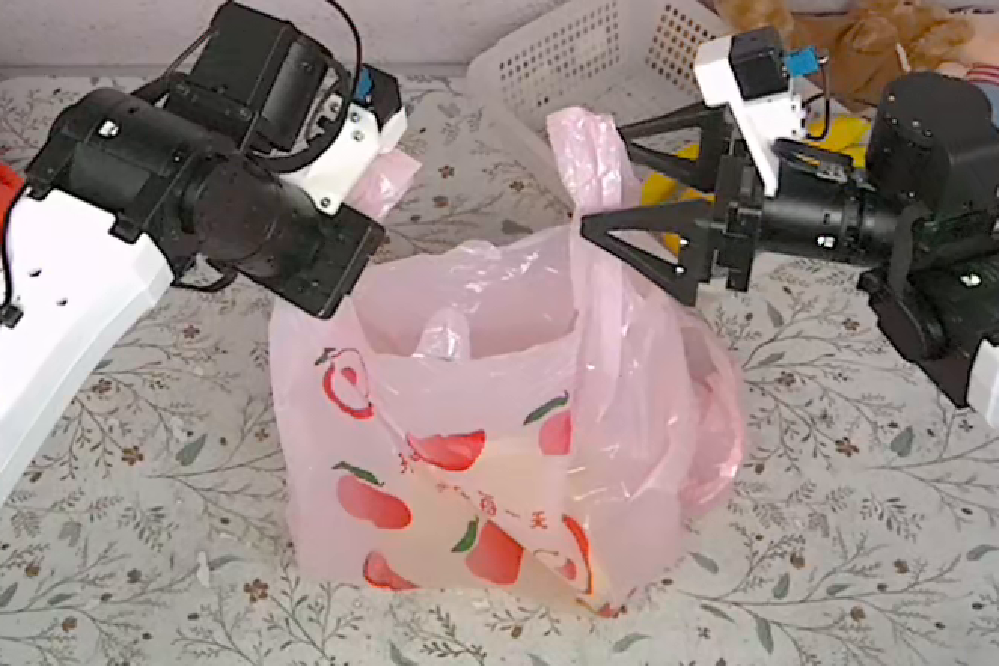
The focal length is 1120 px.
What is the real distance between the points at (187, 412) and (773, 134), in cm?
57.5
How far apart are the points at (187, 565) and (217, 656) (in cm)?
7.6
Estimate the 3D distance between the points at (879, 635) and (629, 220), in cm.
44.8
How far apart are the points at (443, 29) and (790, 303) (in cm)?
46.7
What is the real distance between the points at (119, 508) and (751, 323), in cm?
58.2
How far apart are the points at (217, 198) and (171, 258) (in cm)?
3.5
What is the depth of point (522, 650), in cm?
85.3
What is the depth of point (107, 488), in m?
0.93
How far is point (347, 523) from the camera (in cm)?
78.9
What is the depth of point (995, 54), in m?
1.16
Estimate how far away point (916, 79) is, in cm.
61.7
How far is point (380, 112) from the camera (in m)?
0.67
